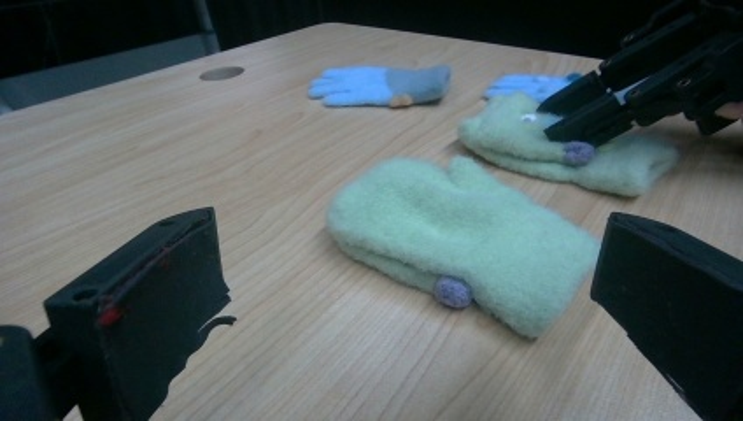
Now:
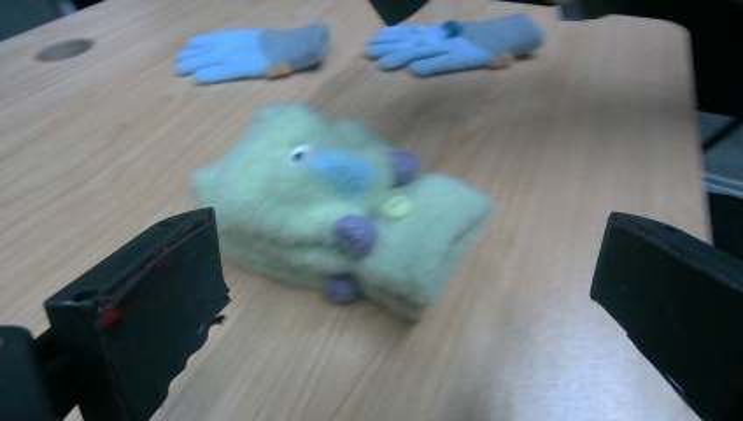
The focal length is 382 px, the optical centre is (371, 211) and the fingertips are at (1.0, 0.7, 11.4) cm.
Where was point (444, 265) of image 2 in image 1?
[565, 297]
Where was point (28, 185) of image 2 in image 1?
[177, 167]
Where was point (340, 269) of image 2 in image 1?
[458, 270]
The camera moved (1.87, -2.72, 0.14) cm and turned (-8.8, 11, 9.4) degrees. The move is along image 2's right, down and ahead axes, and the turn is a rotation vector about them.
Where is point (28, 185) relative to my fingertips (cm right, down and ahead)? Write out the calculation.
Match in image 1: (177, 167)
Lens distortion: small
Without the rotation = (177, 167) rotated by (8.8, -11, -9.4) degrees = (56, 141)
Shift in y = 141 - 185 = -44 px
Pixels from centre = 141 - 211 = -70 px
Depth = (focal length · move down - pixels from centre · move ahead) / shift = (382 · (-2.72) - (-70) · 0.14) / (-44) = (-1039.04 - (-9.8)) / (-44) = -1029.24 / (-44) = 23.4 cm
Right of the camera ≈ -21.2 cm
Down from the camera ≈ -1.6 cm
From the fingertips = (right, down, depth) - fingertips = (-21.2, -1.6, 23.4) - (1.0, 0.7, 11.4) = (-22.2, -2.3, 12.0) cm
Between the fingers? no
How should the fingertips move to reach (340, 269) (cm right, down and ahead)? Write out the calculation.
Match in image 1: (458, 270)
Lens distortion: small
Without the rotation = (458, 270) rotated by (8.8, -11, -9.4) degrees = (386, 202)
Shift in y = 202 - 269 = -67 px
Pixels from centre = 202 - 211 = -9 px
Depth = (focal length · move down - pixels from centre · move ahead) / shift = (382 · (-2.72) - (-9) · 0.14) / (-67) = (-1039.04 - (-1.26)) / (-67) = -1037.78 / (-67) = 15.5 cm
Right of the camera = (x - centre x) · depth / focal length = (340 - 371) · 15.5 / 382 = -1.3 cm
Down from the camera = (y - centre y) · depth / focal length = (269 - 211) · 15.5 / 382 = 2.4 cm
From the fingertips = (right, down, depth) - fingertips = (-1.3, 2.4, 15.5) - (1.0, 0.7, 11.4) = (-2.3, 1.7, 4.1) cm
Between the fingers? no
